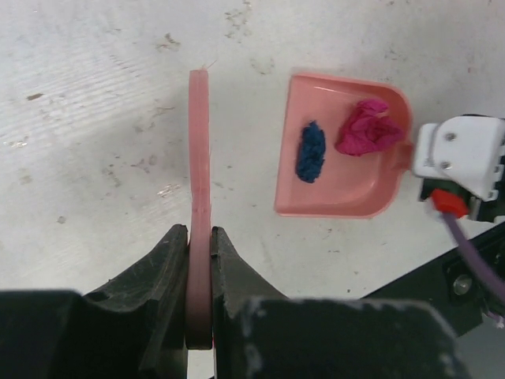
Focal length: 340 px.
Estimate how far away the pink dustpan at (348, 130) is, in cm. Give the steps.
True size ≈ 14.9 cm
Endpoints: (338, 217), (355, 80)
Size in pixels = √((355 − 338)² + (217 − 80)²) = 138 px
Distance from the camera = focal length × true size / size in pixels = 340 × 14.9 / 138 = 36.7 cm
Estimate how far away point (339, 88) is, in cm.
35.7
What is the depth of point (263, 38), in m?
0.326
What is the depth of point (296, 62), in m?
0.339
